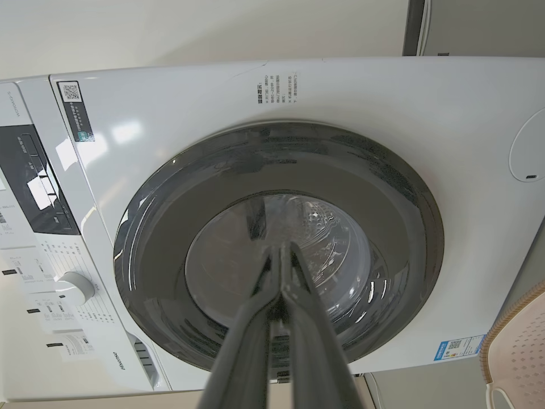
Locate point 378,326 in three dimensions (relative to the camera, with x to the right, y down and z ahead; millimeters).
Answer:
(188, 216, 473)

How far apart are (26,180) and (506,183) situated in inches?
27.35

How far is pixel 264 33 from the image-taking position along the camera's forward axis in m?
0.810

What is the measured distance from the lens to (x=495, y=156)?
0.390m

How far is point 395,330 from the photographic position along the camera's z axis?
469 millimetres

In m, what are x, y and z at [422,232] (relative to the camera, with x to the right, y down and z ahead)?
(0.218, 0.040, 0.395)

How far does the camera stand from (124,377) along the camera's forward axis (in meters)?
0.542

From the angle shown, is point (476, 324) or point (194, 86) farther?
point (476, 324)

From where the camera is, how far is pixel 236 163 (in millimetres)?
338

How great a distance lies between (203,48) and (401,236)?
746 mm

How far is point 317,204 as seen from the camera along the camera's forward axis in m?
0.419

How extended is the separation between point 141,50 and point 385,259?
0.846 meters

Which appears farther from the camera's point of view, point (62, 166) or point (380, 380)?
point (380, 380)

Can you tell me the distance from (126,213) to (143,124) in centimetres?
11.4

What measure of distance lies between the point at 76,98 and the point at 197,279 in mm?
294

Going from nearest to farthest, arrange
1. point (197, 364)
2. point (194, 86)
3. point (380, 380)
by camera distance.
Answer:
point (194, 86) → point (197, 364) → point (380, 380)

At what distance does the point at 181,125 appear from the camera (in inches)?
13.66

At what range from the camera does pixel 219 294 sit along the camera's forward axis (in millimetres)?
480

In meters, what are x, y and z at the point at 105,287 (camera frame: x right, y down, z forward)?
(-0.277, 0.137, 0.453)

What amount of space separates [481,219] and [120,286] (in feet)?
1.855

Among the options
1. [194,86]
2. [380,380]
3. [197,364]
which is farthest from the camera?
[380,380]

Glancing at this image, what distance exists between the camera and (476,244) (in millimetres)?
443

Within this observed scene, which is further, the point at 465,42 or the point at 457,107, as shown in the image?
the point at 465,42
